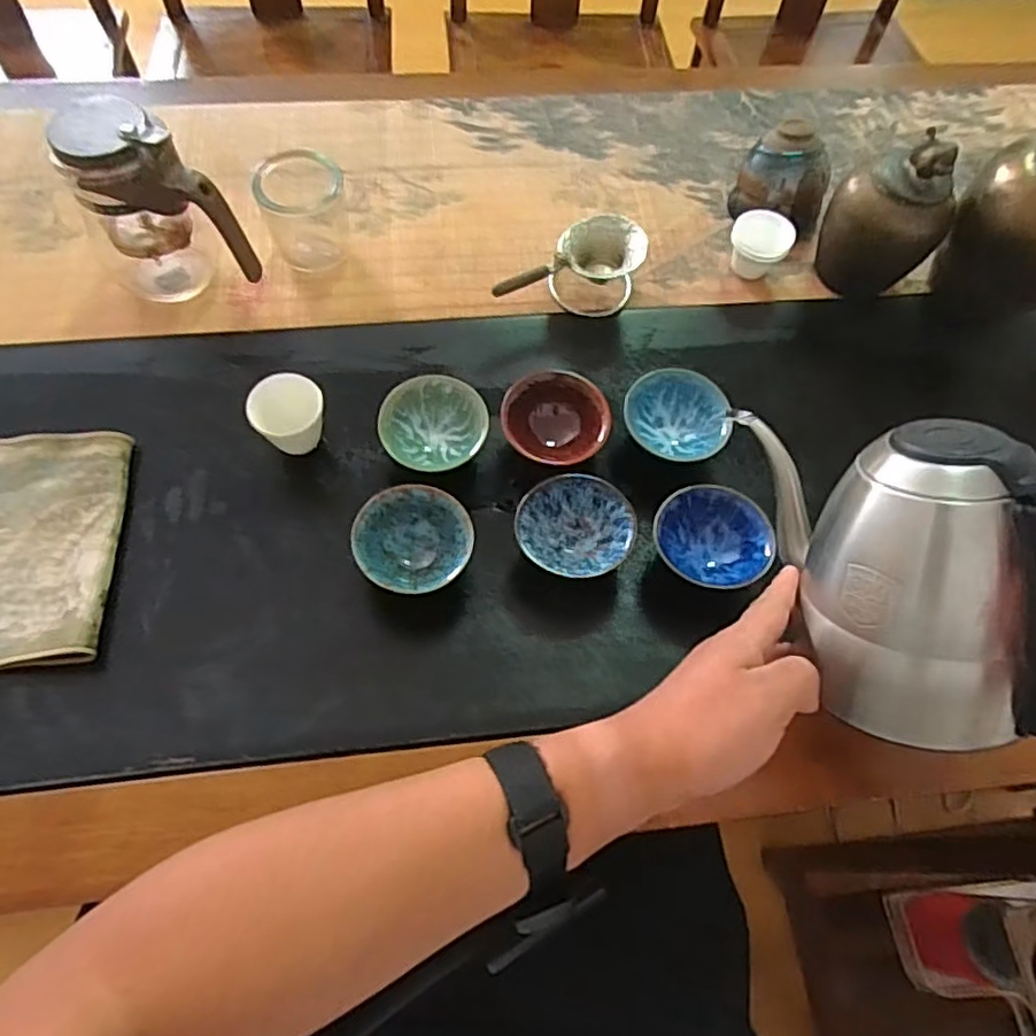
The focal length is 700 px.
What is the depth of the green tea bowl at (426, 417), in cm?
56.0
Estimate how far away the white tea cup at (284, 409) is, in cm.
54.4
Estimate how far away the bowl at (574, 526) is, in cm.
52.6
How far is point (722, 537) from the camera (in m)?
0.51
